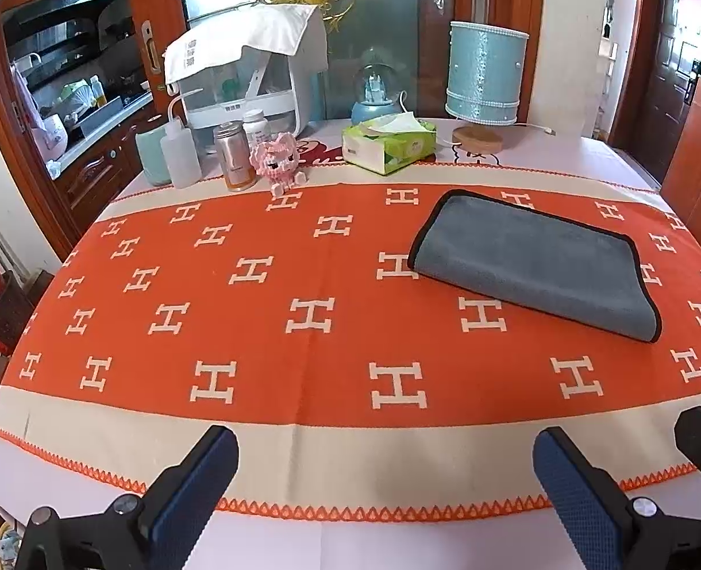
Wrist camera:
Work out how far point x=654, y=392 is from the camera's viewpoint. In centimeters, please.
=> 24.9 cm
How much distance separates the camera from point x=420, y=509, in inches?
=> 8.6 in
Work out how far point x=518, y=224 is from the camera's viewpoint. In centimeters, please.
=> 42.3 cm
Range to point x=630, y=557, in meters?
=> 0.038 m
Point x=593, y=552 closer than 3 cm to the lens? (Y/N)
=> N
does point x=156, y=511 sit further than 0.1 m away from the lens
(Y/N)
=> N
